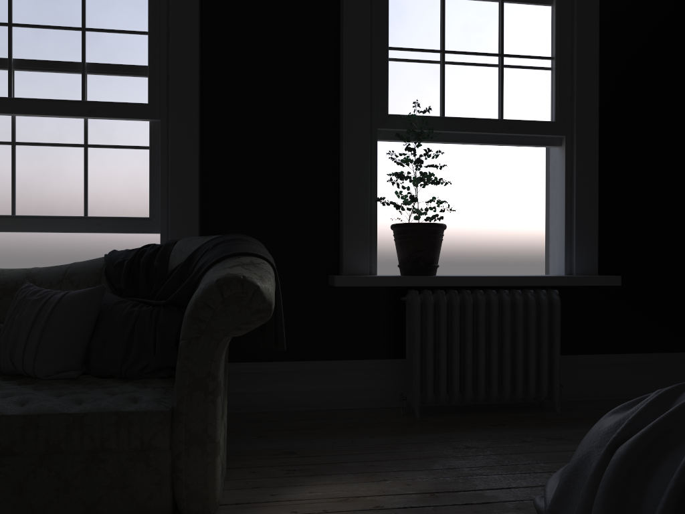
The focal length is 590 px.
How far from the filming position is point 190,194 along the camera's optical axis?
3772 mm

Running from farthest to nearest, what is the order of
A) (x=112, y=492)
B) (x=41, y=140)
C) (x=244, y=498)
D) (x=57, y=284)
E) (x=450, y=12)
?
(x=450, y=12) → (x=41, y=140) → (x=57, y=284) → (x=244, y=498) → (x=112, y=492)

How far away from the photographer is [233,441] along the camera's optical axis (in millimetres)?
3297

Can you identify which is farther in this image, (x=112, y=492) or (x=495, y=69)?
(x=495, y=69)

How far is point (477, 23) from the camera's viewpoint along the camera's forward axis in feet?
13.5

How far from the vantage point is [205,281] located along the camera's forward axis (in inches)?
94.9

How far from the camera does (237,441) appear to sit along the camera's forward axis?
330 centimetres

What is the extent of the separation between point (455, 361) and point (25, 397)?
2.46 m

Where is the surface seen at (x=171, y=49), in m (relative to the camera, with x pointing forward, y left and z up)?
(3.75, 1.08, 1.38)

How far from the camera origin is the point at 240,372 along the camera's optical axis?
12.9 ft

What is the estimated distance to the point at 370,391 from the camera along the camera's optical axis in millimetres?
4074

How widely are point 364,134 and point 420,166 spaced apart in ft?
1.44

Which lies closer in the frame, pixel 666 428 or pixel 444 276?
pixel 666 428

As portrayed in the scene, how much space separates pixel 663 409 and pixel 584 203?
275cm

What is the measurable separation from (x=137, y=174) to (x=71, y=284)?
976mm

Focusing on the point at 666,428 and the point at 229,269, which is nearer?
the point at 666,428

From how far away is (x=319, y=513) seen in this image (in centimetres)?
233

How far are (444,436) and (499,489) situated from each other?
31.0 inches

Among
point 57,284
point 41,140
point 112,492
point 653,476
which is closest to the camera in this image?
point 653,476

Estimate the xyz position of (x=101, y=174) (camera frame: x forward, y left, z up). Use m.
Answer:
(3.79, 1.54, 0.60)

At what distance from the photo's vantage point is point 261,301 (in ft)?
7.56

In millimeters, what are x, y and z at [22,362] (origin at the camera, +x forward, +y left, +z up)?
(2724, 1470, -429)

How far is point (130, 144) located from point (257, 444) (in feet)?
6.75
